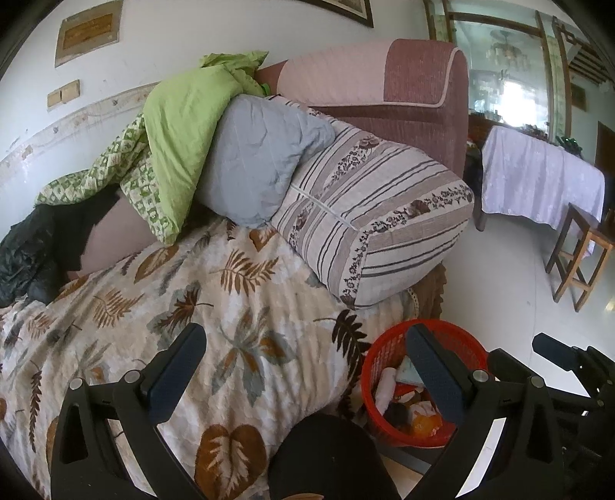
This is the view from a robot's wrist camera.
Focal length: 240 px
farther of the grey pillow seen at (258, 158) and the leaf-patterned bedspread seen at (238, 308) ... grey pillow
depth reading for the striped pillow seen at (369, 215) (centimetres) ... 38
camera range to the green blanket seen at (185, 127) (centimetres) ... 50
